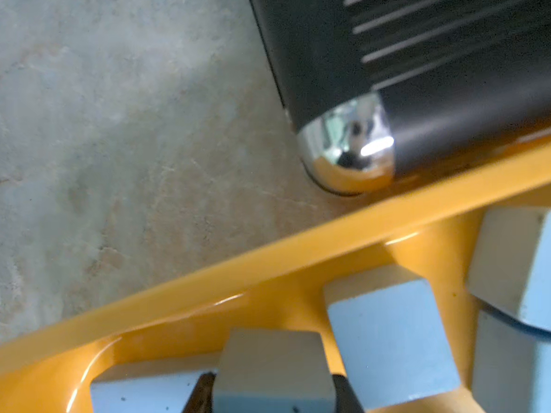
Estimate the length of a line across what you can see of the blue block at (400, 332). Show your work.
Physical size ~ 3.0 cm
Endpoints: (340, 352), (441, 320)
Apparent size = sqrt((441 - 340)**2 + (352 - 320)**2) = 106 px
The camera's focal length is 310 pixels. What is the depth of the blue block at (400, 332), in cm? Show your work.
Distance = focal length * physical size / apparent size = 310 * 3.0 / 106 = 8.8 cm
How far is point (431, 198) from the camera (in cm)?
5.5
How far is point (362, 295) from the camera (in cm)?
9.3
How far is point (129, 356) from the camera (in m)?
0.130
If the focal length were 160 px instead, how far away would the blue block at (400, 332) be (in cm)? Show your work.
Distance = focal length * physical size / apparent size = 160 * 3.0 / 106 = 4.5 cm
